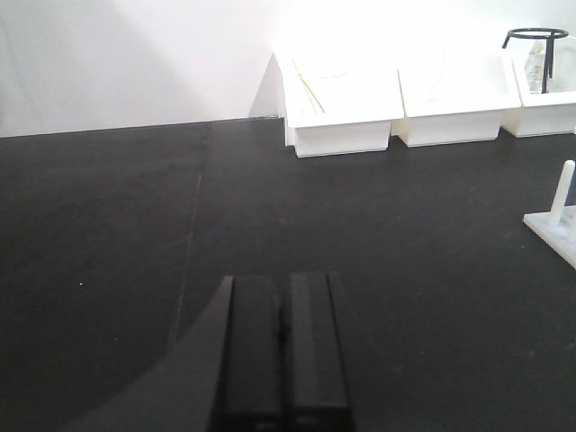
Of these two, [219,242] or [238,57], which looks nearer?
[219,242]

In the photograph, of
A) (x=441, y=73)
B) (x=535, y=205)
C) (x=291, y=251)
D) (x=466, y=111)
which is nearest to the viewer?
(x=291, y=251)

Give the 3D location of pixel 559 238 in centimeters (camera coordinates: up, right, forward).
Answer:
(-3.8, 25.9, 40.9)

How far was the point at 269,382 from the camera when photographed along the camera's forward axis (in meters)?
0.079

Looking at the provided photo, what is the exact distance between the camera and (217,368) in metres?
0.076

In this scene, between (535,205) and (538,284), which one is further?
(535,205)

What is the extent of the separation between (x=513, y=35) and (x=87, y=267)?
66.6 centimetres

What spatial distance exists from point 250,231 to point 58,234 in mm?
212

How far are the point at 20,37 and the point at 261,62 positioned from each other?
1.284 feet

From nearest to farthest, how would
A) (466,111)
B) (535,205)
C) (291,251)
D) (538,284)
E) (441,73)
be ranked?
(538,284)
(291,251)
(535,205)
(466,111)
(441,73)

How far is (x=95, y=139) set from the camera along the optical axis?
755 mm

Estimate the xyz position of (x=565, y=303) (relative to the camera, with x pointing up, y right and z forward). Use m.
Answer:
(-0.083, 0.223, 0.345)

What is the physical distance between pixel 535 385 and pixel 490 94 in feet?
1.524

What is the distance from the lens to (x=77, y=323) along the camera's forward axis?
1.181 feet

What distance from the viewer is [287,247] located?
436mm

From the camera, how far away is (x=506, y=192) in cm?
50.6

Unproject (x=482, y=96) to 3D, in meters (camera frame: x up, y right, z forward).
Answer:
(0.147, 0.301, 0.654)

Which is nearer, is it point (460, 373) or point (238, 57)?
point (460, 373)

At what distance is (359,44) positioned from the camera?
769mm

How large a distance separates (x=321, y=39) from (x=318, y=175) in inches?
12.14

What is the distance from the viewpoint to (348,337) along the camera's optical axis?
87mm

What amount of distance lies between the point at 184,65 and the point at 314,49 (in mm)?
225

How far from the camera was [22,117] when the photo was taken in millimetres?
778
